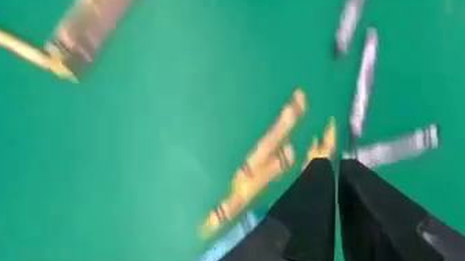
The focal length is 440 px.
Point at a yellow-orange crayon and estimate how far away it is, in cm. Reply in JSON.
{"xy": [252, 183], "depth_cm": 34.0}
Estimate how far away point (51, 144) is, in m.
0.335
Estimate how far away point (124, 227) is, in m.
0.332
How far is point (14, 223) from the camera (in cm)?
32.5
